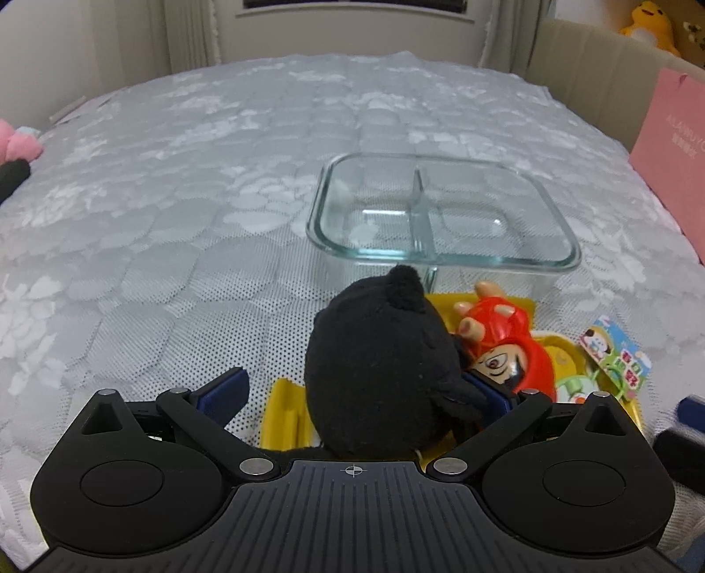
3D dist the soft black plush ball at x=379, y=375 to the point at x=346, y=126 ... 43.6cm
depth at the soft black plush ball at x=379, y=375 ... 11.3cm
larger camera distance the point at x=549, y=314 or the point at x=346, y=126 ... The point at x=346, y=126
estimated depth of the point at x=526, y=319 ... 15.8cm
